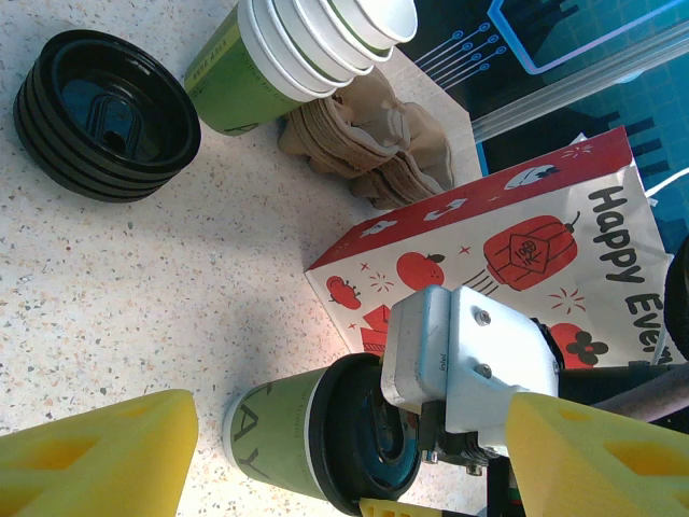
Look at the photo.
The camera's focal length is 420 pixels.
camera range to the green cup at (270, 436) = 24.3 centimeters.
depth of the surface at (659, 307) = 26.4 centimeters.
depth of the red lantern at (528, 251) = 28.5 centimeters.
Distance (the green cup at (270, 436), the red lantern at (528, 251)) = 20.5 centimeters.
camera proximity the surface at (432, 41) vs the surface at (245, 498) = The surface at (245, 498).
